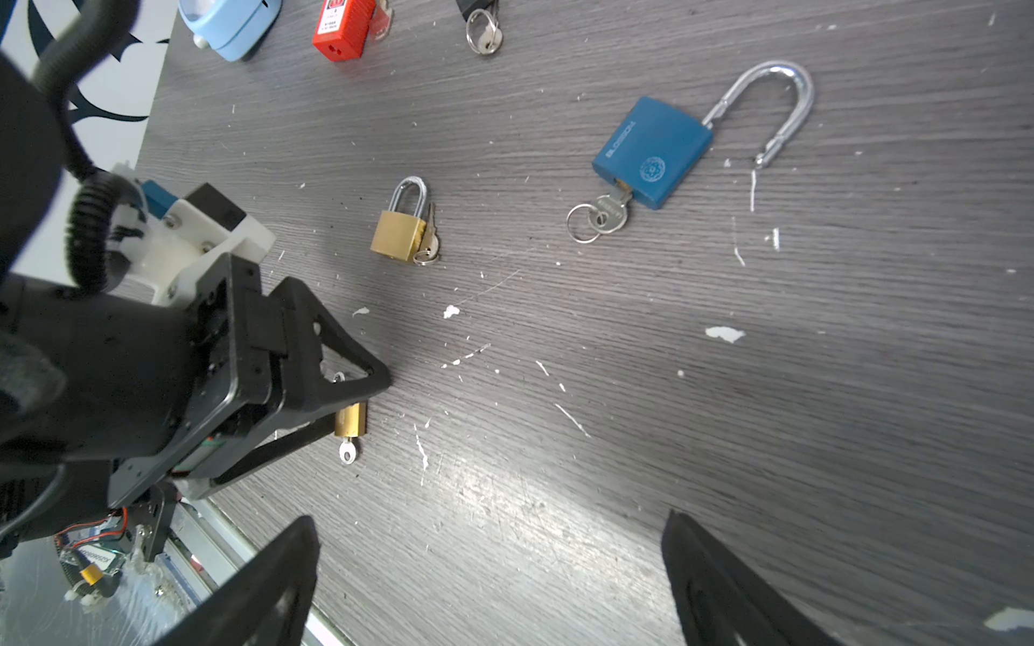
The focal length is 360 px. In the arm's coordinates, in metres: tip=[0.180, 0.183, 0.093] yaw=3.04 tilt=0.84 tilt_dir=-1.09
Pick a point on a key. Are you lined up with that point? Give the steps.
Key: pixel (346, 453)
Spot straight below the gripper: (585, 478)
Gap right in the picture ≈ -0.155 m
Gap up in the picture ≈ 0.002 m
Picture right, in the arm's axes = (cos(yaw), sin(yaw)) = (cos(3.04), sin(3.04)) = (-0.995, 0.101)
Picture up, in the arm's axes = (-sin(yaw), cos(yaw)) = (-0.101, -0.995)
Move = gap right × picture right + gap up × picture up = -0.155 × (-0.995, 0.101) + 0.002 × (-0.101, -0.995) = (0.154, -0.018) m
Target = tip + move = (0.180, 0.183) + (0.154, -0.018) = (0.334, 0.165) m
Distance to move = √(0.154² + (-0.018)²) = 0.155 m
Lined up (within 0.02 m)? 0.155 ≥ 0.02, so no
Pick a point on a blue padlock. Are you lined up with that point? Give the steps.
Blue padlock: pixel (652, 148)
Spot straight below the gripper: (585, 478)
Gap right in the picture ≈ 0.042 m
Gap up in the picture ≈ 0.134 m
Picture right, in the arm's axes = (cos(yaw), sin(yaw)) = (cos(3.04), sin(3.04)) = (-0.995, 0.101)
Picture up, in the arm's axes = (-sin(yaw), cos(yaw)) = (-0.101, -0.995)
Move = gap right × picture right + gap up × picture up = 0.042 × (-0.995, 0.101) + 0.134 × (-0.101, -0.995) = (-0.055, -0.129) m
Target = tip + move = (0.180, 0.183) + (-0.055, -0.129) = (0.125, 0.054) m
Distance to move = √((-0.055)² + (-0.129)²) = 0.140 m
Lined up (within 0.02 m)? 0.140 ≥ 0.02, so no
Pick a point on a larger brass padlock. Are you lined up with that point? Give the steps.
Larger brass padlock: pixel (399, 234)
Spot straight below the gripper: (585, 478)
Gap right in the picture ≈ -0.108 m
Gap up in the picture ≈ 0.131 m
Picture right, in the arm's axes = (cos(yaw), sin(yaw)) = (cos(3.04), sin(3.04)) = (-0.995, 0.101)
Picture up, in the arm's axes = (-sin(yaw), cos(yaw)) = (-0.101, -0.995)
Move = gap right × picture right + gap up × picture up = -0.108 × (-0.995, 0.101) + 0.131 × (-0.101, -0.995) = (0.094, -0.141) m
Target = tip + move = (0.180, 0.183) + (0.094, -0.141) = (0.274, 0.042) m
Distance to move = √(0.094² + (-0.141)²) = 0.169 m
Lined up (within 0.02 m)? 0.169 ≥ 0.02, so no
